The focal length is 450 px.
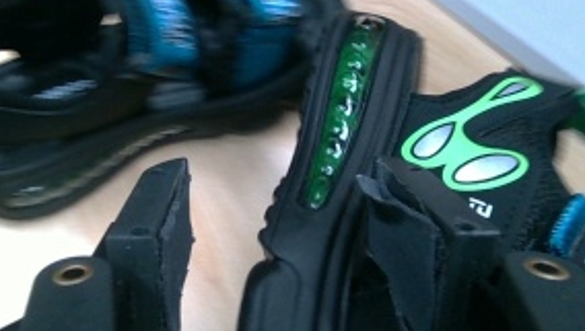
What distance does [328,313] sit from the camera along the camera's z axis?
11.8 centimetres

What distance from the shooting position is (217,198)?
0.638 ft

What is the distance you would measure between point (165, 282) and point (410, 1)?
24.1 cm

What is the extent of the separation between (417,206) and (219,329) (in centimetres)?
11.2

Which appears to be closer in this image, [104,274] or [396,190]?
[104,274]

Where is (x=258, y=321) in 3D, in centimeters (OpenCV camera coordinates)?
(-0.9, 4.2, 12.2)

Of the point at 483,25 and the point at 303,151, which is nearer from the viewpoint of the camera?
the point at 303,151

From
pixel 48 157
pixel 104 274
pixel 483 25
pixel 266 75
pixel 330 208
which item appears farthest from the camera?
pixel 483 25

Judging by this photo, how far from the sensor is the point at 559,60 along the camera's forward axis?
0.773 ft

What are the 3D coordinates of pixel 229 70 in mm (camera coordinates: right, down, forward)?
(-27, -40, 185)

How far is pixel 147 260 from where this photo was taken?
0.07 m

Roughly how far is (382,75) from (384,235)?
8.9cm

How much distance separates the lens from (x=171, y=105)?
0.606 feet

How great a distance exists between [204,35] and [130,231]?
12.7 cm

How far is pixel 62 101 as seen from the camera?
15.9 cm

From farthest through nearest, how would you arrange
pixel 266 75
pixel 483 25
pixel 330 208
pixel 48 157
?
pixel 483 25, pixel 266 75, pixel 48 157, pixel 330 208

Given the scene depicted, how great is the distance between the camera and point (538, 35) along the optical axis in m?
0.24

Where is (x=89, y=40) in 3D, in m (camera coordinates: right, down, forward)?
(-0.087, -0.054, 0.184)

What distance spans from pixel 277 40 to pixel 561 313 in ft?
0.48

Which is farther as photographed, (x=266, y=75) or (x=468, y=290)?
(x=266, y=75)

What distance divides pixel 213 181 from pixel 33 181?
7.4cm

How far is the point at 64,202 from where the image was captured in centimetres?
18.5

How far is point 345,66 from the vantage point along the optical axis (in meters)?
0.17
